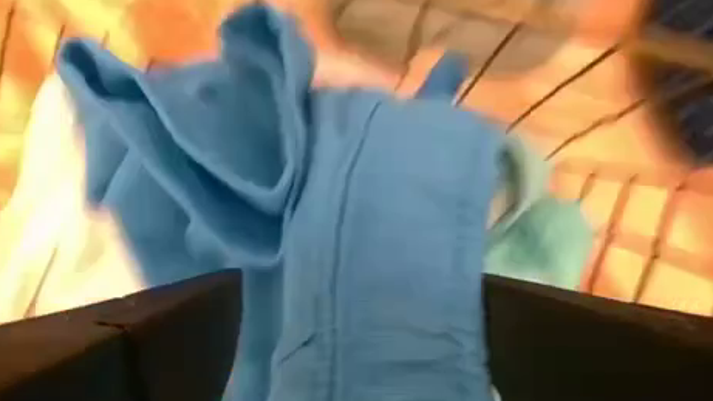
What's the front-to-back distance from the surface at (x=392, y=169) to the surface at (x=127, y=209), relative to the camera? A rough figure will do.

5 centimetres

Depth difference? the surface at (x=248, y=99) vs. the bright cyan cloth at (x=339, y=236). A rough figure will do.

4 centimetres

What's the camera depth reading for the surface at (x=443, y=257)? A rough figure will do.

11 centimetres

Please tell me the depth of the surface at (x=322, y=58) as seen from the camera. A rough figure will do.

27 centimetres

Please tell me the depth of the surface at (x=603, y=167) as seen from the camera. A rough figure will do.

27 centimetres

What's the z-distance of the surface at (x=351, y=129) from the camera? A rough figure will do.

12 centimetres

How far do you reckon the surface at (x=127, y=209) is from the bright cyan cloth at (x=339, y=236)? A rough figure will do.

9 centimetres

